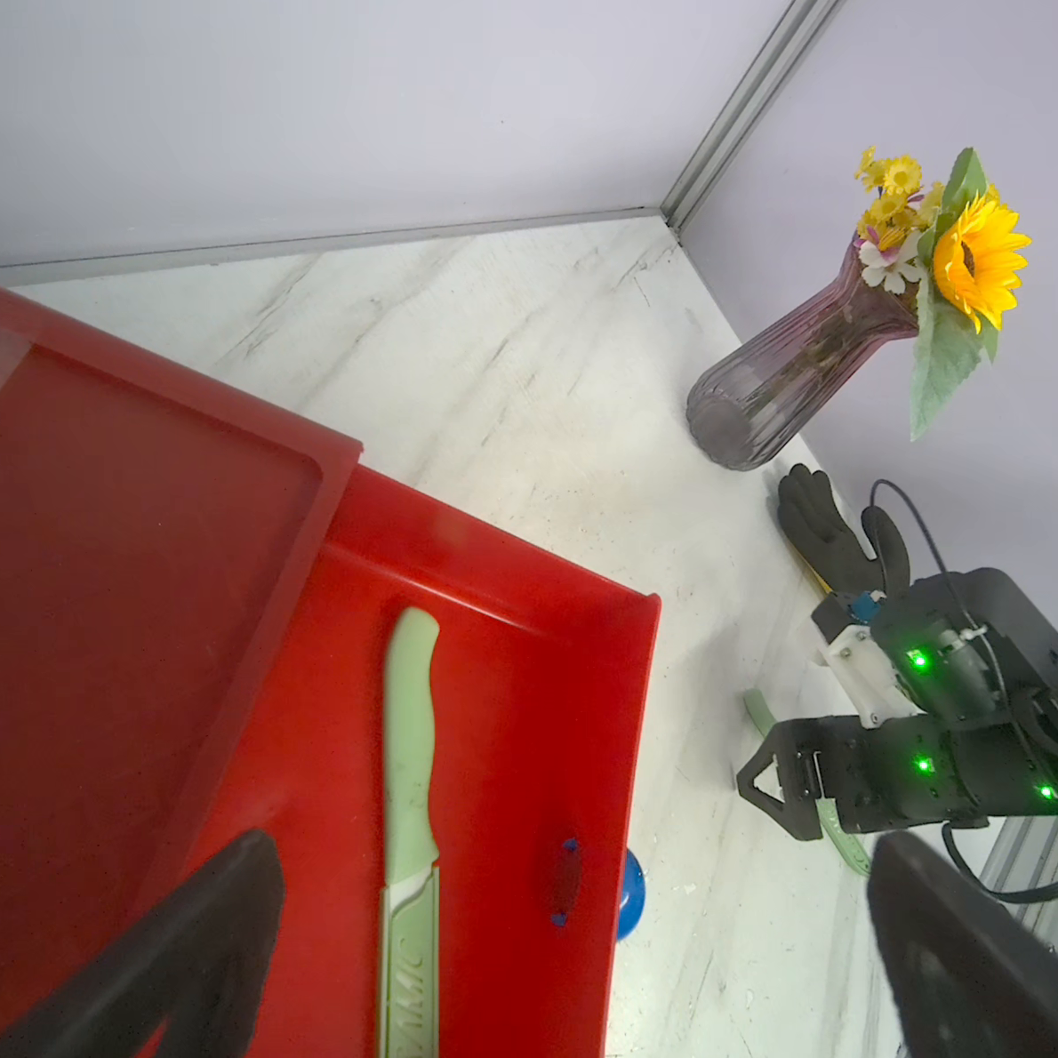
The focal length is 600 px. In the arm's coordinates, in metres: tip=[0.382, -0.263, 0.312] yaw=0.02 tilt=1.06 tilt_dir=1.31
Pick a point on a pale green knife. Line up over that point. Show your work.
Pale green knife: pixel (410, 720)
Going straight down, the gripper lands at: (401, 881)
Gap right in the picture: about -0.006 m
Gap up in the picture: about 0.047 m
Picture right, in the arm's axes = (cos(yaw), sin(yaw)) = (cos(0.02), sin(0.02)) = (1.000, 0.020)
Picture up, in the arm's axes = (-sin(yaw), cos(yaw)) = (-0.020, 1.000)
Move = gap right * picture right + gap up * picture up = -0.006 * (1.000, 0.020) + 0.047 * (-0.020, 1.000) = (-0.007, 0.047) m
New position = tip + move = (0.382, -0.263) + (-0.007, 0.047) = (0.375, -0.216) m
Length of the move = sqrt((-0.007)^2 + 0.047^2) = 0.048 m
Lined up before the move (within 0.02 m)? 0.048 >= 0.02, so no
